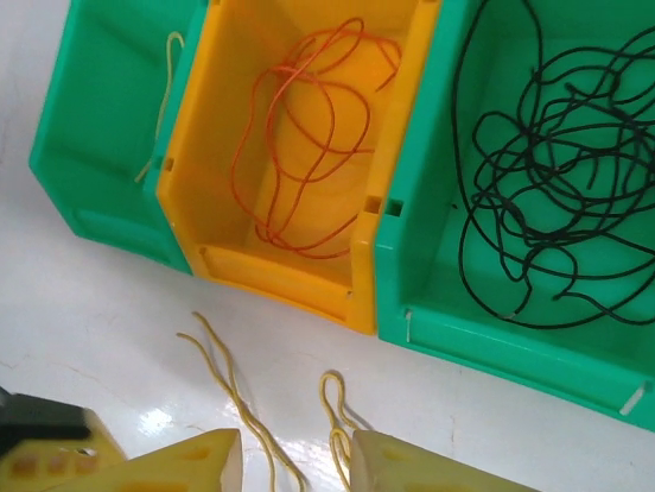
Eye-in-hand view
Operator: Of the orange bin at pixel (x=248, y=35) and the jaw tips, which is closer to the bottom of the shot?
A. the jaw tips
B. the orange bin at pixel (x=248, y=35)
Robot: A
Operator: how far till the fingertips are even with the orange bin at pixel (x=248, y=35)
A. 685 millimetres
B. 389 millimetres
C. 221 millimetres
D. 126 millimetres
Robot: C
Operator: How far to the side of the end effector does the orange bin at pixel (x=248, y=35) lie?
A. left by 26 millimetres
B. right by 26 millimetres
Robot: A
